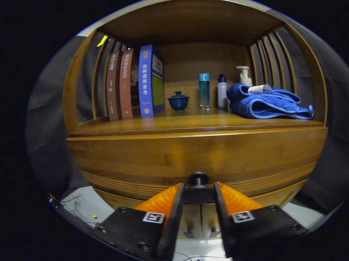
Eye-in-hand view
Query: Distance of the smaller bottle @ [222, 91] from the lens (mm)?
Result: Around 346 mm.
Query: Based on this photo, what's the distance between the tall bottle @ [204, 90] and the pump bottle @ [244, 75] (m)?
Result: I'd say 0.160 m.
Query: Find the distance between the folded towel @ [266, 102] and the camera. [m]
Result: Approximately 0.150 m.
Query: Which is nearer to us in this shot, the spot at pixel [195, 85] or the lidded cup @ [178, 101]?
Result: It's the lidded cup @ [178, 101].
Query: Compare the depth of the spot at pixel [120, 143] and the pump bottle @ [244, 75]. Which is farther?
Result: It would be the pump bottle @ [244, 75].
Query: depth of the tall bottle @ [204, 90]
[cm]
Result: Roughly 35.2 cm from the viewpoint.
